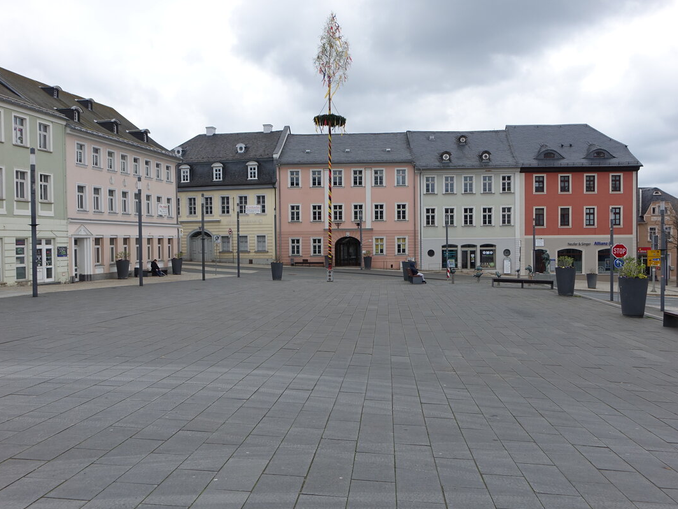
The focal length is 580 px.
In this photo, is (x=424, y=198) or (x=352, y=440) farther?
(x=424, y=198)

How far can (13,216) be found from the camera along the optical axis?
28279 millimetres

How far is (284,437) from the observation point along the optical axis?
4924mm

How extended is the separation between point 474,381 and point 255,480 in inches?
163

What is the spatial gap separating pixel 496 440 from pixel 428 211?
49346mm

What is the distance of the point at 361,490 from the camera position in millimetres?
3844

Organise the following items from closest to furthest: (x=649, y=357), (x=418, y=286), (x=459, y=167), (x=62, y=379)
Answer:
(x=62, y=379), (x=649, y=357), (x=418, y=286), (x=459, y=167)

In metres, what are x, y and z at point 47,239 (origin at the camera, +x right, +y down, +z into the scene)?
(-15.66, -0.82, 30.90)

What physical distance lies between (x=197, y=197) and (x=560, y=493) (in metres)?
55.0

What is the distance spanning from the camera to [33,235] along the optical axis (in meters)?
20.6

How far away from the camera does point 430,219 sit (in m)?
53.5

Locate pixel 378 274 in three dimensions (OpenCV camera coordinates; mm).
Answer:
(3023, 1506, 43980)

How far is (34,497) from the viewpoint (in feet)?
12.0

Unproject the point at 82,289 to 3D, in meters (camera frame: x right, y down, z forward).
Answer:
(-11.26, 1.54, 25.26)

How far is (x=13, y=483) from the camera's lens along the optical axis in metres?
3.86

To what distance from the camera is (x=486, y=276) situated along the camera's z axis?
1828 inches

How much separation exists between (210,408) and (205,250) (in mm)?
52109

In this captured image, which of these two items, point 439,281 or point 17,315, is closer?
point 17,315

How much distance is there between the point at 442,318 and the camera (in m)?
14.1

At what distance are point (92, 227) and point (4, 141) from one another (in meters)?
8.54

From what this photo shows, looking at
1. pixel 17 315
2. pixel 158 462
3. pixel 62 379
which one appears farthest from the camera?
pixel 17 315

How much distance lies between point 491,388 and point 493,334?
467cm

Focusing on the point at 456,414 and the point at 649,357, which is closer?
the point at 456,414
